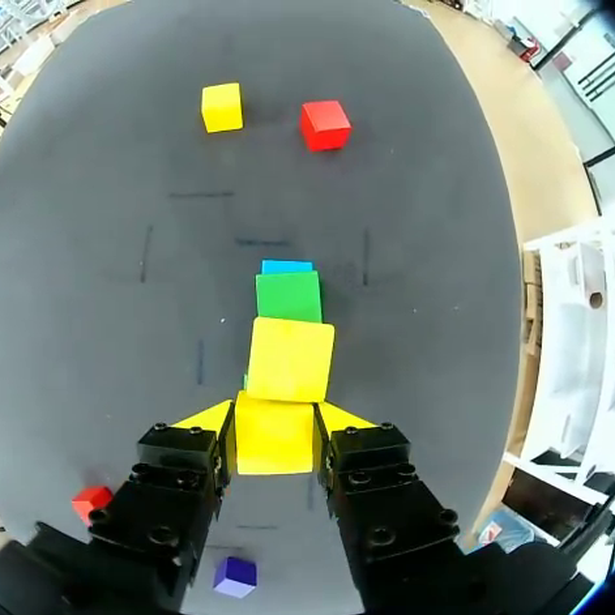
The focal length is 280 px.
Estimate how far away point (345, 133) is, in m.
0.180
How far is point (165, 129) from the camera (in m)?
0.193
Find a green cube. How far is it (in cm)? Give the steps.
Position in the image: (289, 297)
Edges: (256, 297), (319, 297)
Size in pixels = 319 - 256 = 63 px
True size ≈ 3.0 cm
Depth = focal length × true size / size in pixels = 280 × 3.0 / 63 = 13.3 cm
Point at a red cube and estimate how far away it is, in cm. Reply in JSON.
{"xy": [323, 123], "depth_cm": 17.1}
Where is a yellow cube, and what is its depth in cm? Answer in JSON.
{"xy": [221, 110], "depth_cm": 17.0}
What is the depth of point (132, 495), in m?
0.052
